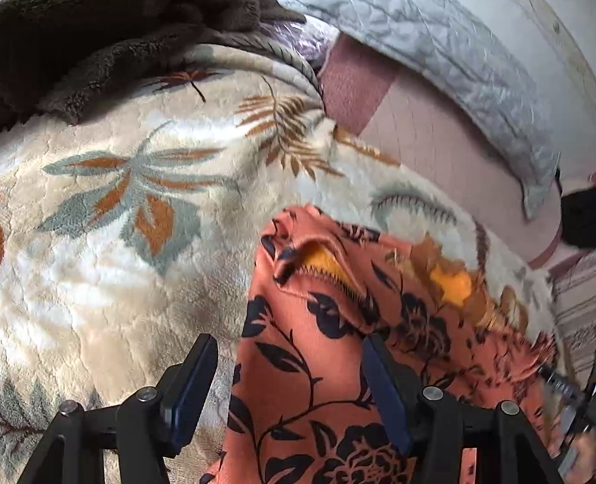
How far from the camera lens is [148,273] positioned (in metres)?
0.145

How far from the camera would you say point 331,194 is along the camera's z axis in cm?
29.6

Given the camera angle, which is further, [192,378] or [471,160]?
[471,160]

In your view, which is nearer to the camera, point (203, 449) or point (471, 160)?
point (203, 449)

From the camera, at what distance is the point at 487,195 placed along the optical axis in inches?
19.27

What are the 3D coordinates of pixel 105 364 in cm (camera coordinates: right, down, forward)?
(-10.3, 6.3, 11.4)

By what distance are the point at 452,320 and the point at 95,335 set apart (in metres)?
0.310

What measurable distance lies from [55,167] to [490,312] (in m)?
0.506

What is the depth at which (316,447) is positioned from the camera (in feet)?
0.417

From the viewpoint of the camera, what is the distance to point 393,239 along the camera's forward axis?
0.280 meters

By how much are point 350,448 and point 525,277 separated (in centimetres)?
66.3

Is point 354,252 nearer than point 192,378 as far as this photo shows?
No

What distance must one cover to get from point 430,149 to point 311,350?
17.28 inches

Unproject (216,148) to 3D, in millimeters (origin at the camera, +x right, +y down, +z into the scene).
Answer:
(-73, -87, 240)

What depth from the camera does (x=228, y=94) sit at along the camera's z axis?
296 mm

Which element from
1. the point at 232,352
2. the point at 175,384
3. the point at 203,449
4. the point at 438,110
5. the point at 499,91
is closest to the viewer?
the point at 175,384

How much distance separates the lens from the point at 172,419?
0.062 meters

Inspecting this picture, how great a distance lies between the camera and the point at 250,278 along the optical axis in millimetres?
197

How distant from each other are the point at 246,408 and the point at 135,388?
6.1cm

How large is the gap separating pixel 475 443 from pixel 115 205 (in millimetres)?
235

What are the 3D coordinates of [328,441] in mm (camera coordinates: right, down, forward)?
(19, 113, 131)

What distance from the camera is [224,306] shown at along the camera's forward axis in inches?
6.80

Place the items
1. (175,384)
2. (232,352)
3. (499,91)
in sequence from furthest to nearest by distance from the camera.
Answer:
(499,91) → (232,352) → (175,384)
